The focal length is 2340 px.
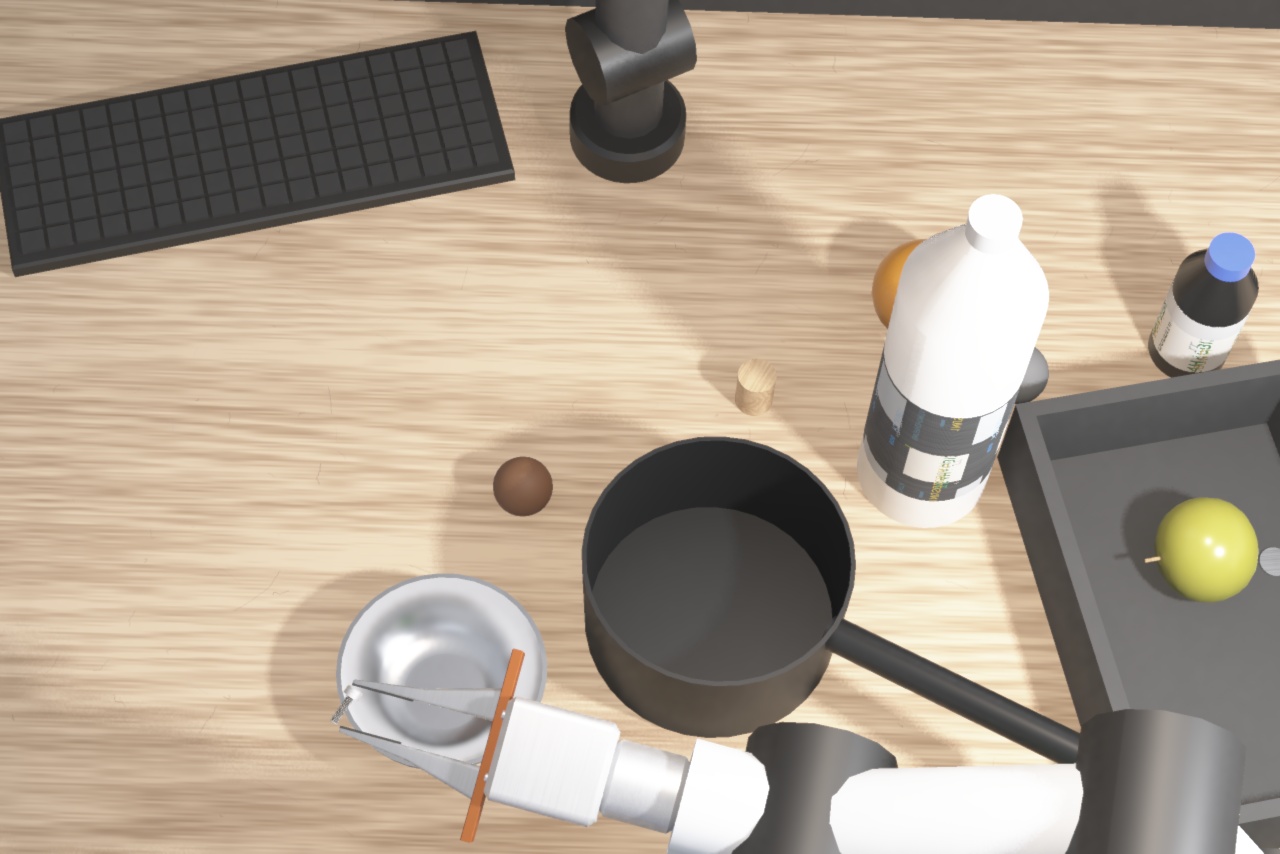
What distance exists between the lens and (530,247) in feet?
5.453

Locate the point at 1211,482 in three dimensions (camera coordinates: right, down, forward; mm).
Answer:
(387, 38, 1585)

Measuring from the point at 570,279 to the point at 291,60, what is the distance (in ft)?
0.919

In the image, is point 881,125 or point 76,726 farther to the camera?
point 881,125

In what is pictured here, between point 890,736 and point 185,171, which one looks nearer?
point 890,736

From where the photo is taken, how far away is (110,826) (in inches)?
57.25

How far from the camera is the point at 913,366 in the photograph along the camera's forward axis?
4.602ft

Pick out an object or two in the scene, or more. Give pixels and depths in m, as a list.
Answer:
- bolt [351, 696]: 1.255 m
- ball [522, 486]: 1.531 m

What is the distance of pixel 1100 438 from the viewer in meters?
1.574

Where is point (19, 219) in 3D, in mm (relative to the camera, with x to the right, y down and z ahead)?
(-435, -145, 1642)

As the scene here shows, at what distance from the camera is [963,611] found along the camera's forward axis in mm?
1539

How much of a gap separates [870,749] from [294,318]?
0.588 metres

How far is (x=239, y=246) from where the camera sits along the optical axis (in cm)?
165.6

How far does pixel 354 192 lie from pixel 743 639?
431 mm

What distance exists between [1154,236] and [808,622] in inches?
15.77

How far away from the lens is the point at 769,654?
151.6cm

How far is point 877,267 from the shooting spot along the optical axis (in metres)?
1.662

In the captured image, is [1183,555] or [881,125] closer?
[1183,555]
